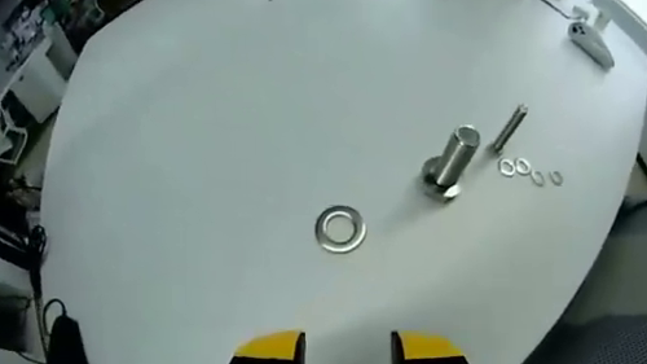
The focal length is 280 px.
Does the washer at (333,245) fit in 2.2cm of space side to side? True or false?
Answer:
false
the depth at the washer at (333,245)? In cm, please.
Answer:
19.9cm from the camera.
